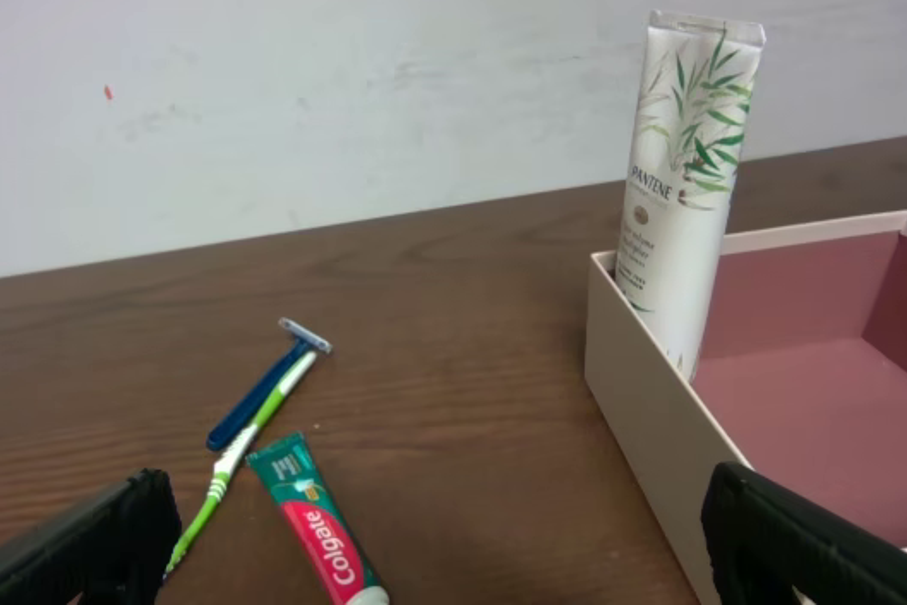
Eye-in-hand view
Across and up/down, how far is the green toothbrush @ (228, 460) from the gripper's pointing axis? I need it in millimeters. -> left: 114 millimeters / down: 154 millimeters
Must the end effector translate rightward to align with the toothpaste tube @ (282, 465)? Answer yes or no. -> no
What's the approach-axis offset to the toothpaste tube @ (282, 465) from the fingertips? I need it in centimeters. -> approx. 16.9 centimeters
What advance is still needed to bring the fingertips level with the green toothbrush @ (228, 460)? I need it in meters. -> approx. 0.177 meters
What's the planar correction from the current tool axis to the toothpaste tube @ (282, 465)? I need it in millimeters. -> left: 81 millimeters / down: 151 millimeters
